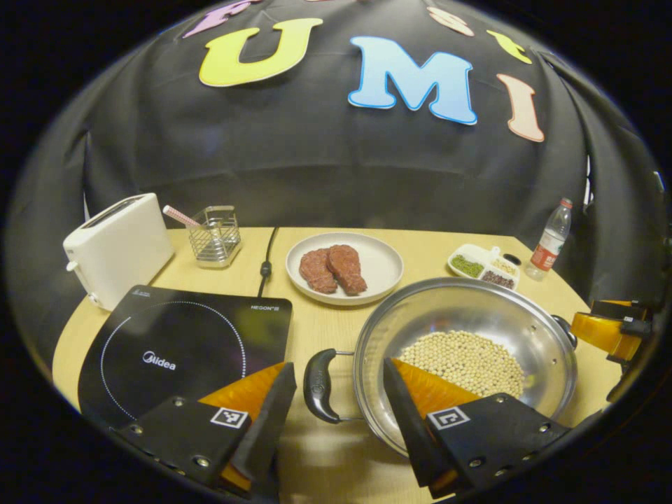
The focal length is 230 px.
**Can you measure the steel pot seen at (516, 325) to pixel (512, 162)?**
Straight line: 63.9 cm.

**Can you measure the black induction cooktop seen at (187, 346) to pixel (186, 244)?**
Straight line: 42.7 cm.

**Can you measure pixel (294, 307) to pixel (352, 346)?**
Straight line: 12.0 cm.

**Can you measure pixel (191, 304) to pixel (347, 126)?**
Straight line: 54.8 cm.

**camera distance: the black induction cooktop seen at (187, 346) less than pixel (352, 346)? Return a boolean.**
True

**What depth would a depth sensor at the camera report for the steel pot seen at (516, 325)?**
Close to 22.9 cm.

